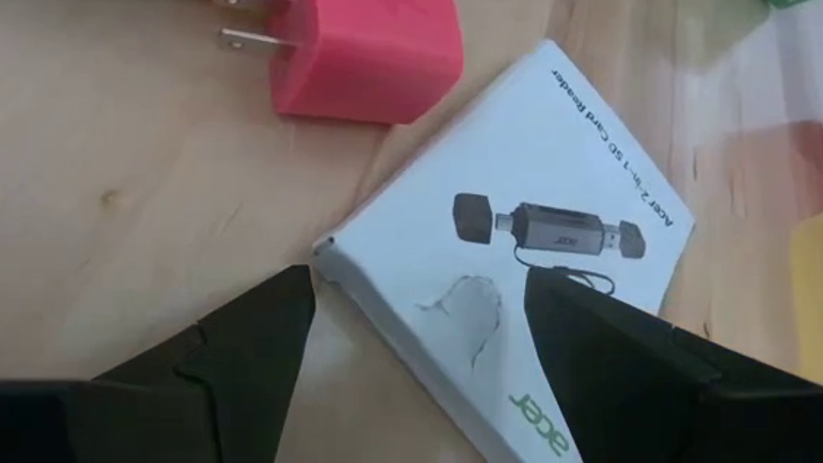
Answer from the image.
gripper axis vs the white box at <499, 164>: inside 1.6 centimetres? Reply YES or NO.
=> NO
Do you know how far the fingertips are from the pink plug at <364, 32>?
=> 5.6 centimetres
what is distance of the white box at <499, 164> to the camera
=> 12.1 centimetres
